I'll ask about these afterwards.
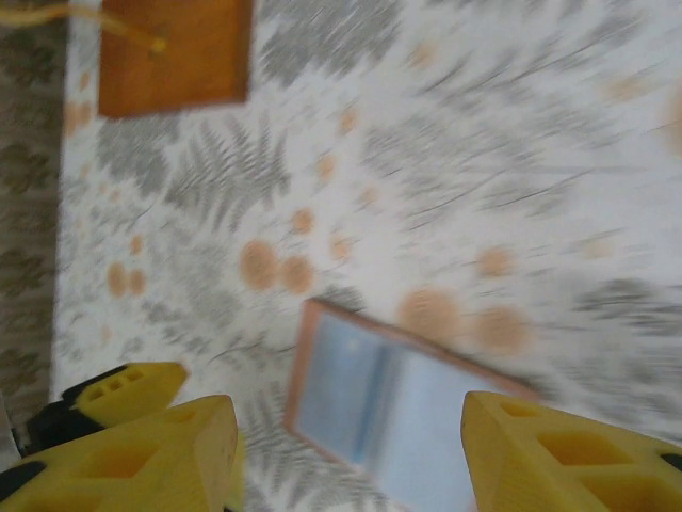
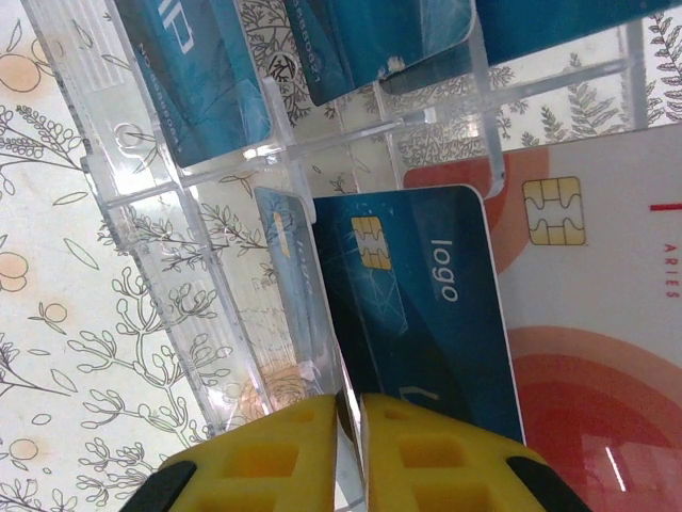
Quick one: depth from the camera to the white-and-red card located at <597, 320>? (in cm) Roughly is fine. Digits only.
7

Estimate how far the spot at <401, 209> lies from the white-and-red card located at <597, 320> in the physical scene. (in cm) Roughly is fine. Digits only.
4

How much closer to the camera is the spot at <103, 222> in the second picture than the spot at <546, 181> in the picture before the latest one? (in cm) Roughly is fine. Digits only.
8

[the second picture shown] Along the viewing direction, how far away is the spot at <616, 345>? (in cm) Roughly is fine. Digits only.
6

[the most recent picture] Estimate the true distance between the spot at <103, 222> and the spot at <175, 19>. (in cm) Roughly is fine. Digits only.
8

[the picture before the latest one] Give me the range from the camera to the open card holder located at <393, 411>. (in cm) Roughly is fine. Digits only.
26

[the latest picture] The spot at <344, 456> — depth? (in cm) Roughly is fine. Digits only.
9

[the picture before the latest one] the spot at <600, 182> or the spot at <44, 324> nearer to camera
spot at <600, 182>

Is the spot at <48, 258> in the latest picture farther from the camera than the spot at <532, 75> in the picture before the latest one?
No.

